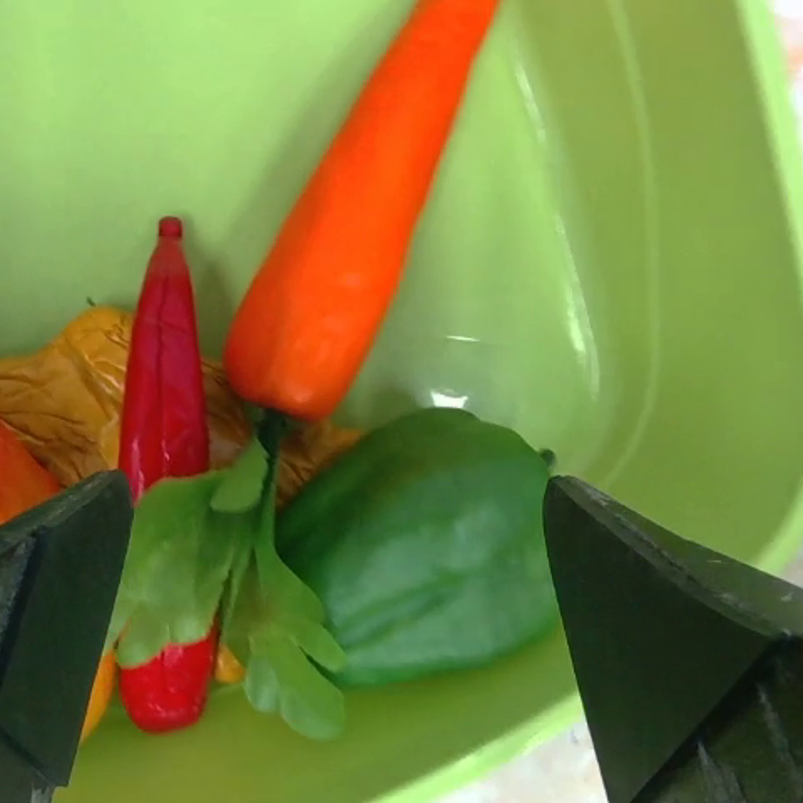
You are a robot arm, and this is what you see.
**Question:** Estimate the distance between the camera and the orange carrot at x=317, y=300.
**Answer:** 20.7 centimetres

**Question:** L/R offset to the orange carrot at x=317, y=300 from the tips?
**Answer:** Left 0.4 centimetres

